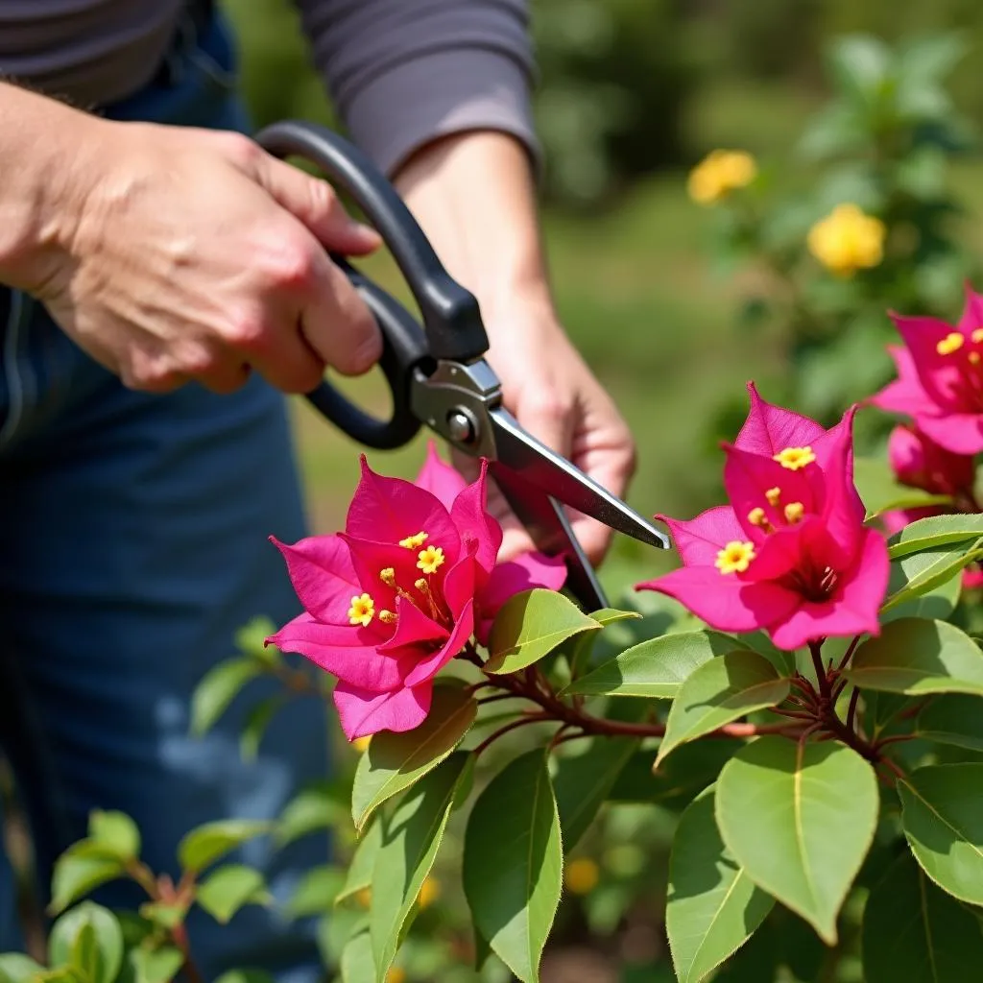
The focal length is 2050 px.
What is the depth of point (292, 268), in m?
0.71
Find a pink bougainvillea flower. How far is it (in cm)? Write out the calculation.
Location: (403, 591)
Opposite edges: (335, 704), (486, 462)
Size in pixels = sqrt((486 - 335)^2 + (704 - 462)^2) = 285 px
Real size: about 8.7 cm
Distance from the camera = focal length * real size / size in pixels = 2050 * 8.7 / 285 = 62.6 cm
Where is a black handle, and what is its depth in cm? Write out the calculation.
Location: (395, 232)
Opposite edges: (297, 120), (484, 354)
Size in pixels = sqrt((484 - 297)^2 + (354 - 120)^2) = 300 px
Real size: about 10.5 cm
Distance from the camera = focal length * real size / size in pixels = 2050 * 10.5 / 300 = 71.8 cm
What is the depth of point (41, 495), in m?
0.94
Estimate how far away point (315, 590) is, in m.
0.64
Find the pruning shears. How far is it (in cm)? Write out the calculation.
Location: (449, 371)
Opposite edges: (280, 124), (607, 604)
Size in pixels = sqrt((607 - 280)^2 + (604 - 124)^2) = 581 px
Real size: about 20.4 cm
Distance from the camera = focal length * real size / size in pixels = 2050 * 20.4 / 581 = 72.0 cm
